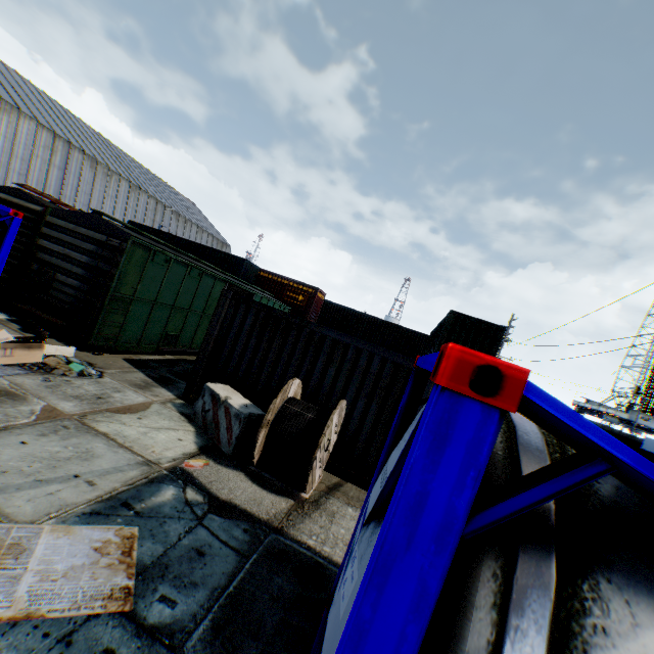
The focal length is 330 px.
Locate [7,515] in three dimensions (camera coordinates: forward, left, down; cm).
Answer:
(336, 328, 194)

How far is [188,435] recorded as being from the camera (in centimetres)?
652

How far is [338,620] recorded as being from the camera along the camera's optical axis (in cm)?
174

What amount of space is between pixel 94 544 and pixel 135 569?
1.76ft

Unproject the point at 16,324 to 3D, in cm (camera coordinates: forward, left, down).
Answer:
(933, 885, -7)

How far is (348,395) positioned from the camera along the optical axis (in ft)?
24.1

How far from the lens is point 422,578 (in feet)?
3.06

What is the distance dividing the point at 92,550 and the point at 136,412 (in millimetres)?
3730

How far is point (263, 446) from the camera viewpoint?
5.88 meters

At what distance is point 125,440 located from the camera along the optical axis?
5508mm

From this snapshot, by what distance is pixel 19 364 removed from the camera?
689 centimetres

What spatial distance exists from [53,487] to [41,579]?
1358 millimetres

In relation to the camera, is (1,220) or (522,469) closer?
(522,469)

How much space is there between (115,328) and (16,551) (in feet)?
24.9

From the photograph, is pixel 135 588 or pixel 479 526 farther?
pixel 135 588

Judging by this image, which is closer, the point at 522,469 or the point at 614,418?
the point at 522,469

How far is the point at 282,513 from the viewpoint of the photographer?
16.8ft

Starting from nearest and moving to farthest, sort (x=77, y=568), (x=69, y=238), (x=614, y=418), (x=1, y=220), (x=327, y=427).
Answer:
(x=77, y=568)
(x=327, y=427)
(x=1, y=220)
(x=69, y=238)
(x=614, y=418)

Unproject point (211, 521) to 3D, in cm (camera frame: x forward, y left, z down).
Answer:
(436, 155, 260)

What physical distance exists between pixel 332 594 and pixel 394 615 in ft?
10.0

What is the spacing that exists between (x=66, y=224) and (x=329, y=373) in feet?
29.3

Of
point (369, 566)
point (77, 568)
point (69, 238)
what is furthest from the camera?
point (69, 238)

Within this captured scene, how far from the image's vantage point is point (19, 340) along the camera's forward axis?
6527 mm
